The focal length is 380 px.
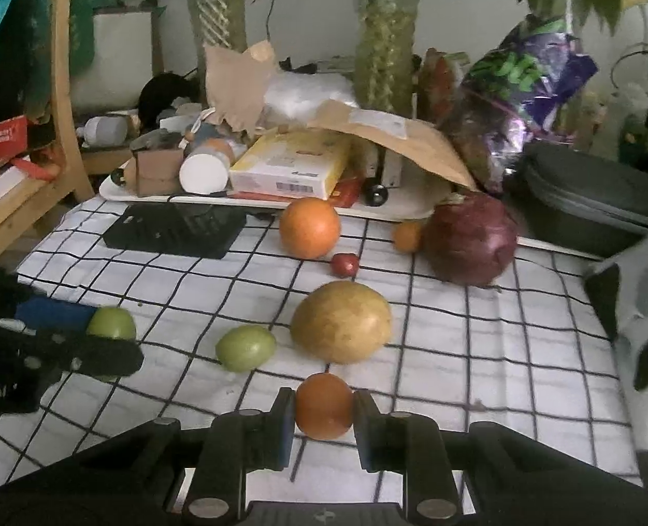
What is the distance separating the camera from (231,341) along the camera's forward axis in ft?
0.779

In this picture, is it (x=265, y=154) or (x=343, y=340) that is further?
(x=265, y=154)

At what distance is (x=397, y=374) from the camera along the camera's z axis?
0.792 ft

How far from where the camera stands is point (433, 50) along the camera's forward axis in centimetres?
71.6

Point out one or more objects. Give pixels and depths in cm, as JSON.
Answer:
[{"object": "small red fruit", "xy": [345, 265], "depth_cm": 30.9}, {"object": "big yellow-brown fruit", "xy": [340, 330], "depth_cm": 22.0}, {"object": "small orange-red fruit", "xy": [324, 405], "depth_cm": 13.1}, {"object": "checked cloth", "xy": [511, 357], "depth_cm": 24.5}, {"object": "small orange fruit", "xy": [406, 235], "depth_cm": 33.1}]

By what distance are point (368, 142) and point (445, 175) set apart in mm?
108

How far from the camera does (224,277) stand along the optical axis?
31.6 cm

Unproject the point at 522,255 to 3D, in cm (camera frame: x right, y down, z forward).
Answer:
(18.6, -1.1, 33.2)

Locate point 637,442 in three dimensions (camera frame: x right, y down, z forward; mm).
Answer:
(215, 114, 177)

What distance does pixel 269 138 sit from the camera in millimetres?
450

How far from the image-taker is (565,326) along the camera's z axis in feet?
0.864

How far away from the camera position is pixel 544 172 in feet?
1.042

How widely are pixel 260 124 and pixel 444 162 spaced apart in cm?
23.1

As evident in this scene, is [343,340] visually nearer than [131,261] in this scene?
Yes

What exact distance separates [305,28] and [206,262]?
32.10 inches

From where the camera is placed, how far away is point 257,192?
407mm

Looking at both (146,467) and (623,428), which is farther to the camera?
(623,428)

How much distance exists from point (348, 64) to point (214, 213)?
2.104 ft
